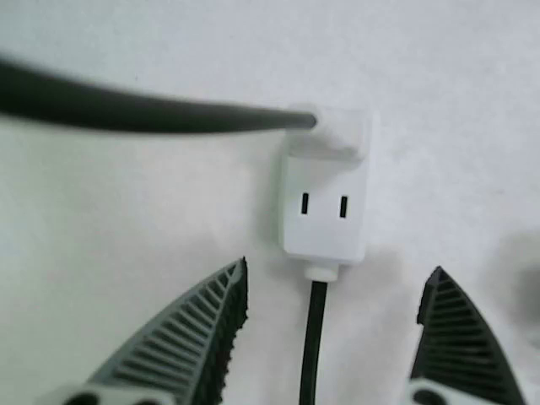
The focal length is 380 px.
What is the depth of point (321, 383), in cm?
13.5
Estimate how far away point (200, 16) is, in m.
0.14
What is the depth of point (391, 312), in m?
0.13
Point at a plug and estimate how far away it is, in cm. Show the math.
Location: (325, 162)
Opposite edges: (280, 192), (365, 197)
Apparent size = √((365 − 280)² + (197 − 192)²) = 85 px
Actual size ≈ 2.9 cm
Distance from the camera = focal length × actual size ÷ apparent size = 380 × 2.9 ÷ 85 = 13.0 cm
